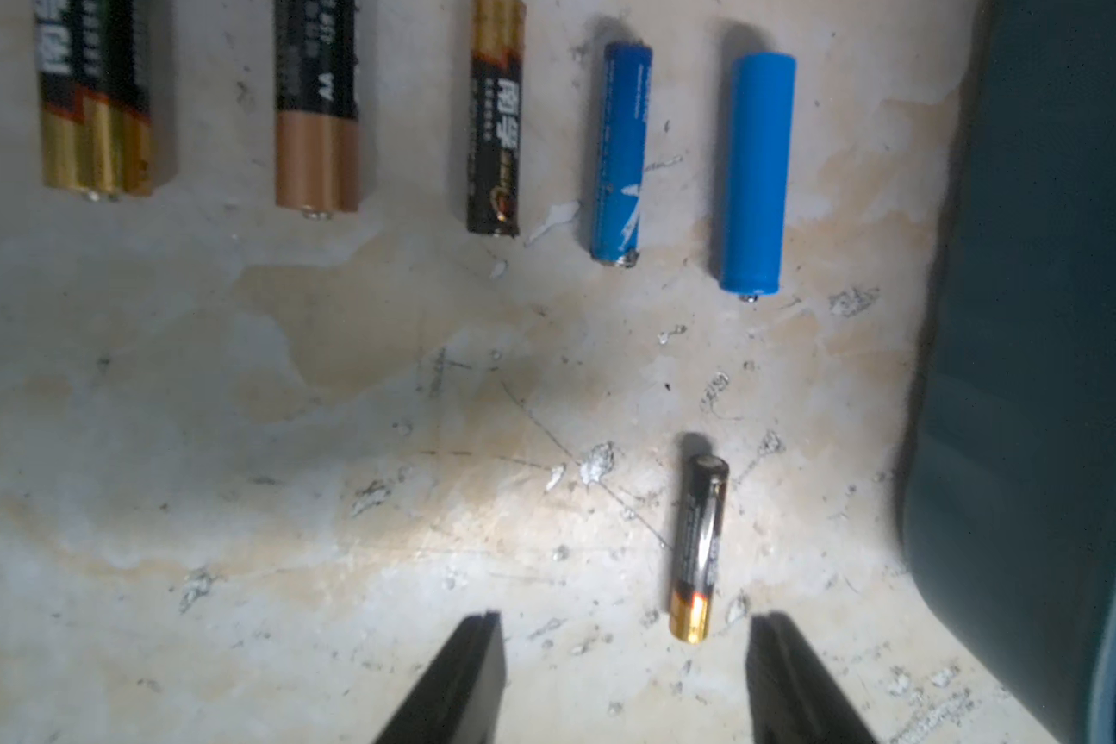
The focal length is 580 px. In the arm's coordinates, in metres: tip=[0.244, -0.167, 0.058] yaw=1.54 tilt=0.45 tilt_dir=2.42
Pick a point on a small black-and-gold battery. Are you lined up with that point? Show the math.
Small black-and-gold battery: at (697, 542)
Where the gripper would land: (585, 512)
Offset right in the picture ≈ 0.025 m
Offset up in the picture ≈ -0.007 m
Picture right, in the arm's axes = (cos(yaw), sin(yaw)) = (cos(1.54), sin(1.54)) = (0.031, 1.000)
Picture up, in the arm's axes = (-sin(yaw), cos(yaw)) = (-1.000, 0.031)
Move = offset right × picture right + offset up × picture up = 0.025 × (0.031, 1.000) + (-0.007) × (-1.000, 0.031) = (0.008, 0.025) m
Target = tip + move = (0.244, -0.167) + (0.008, 0.025) = (0.252, -0.142) m
Length of the move = √(0.008² + 0.025²) = 0.026 m
Lined up (within 0.02 m)? 0.026 ≥ 0.02, so no
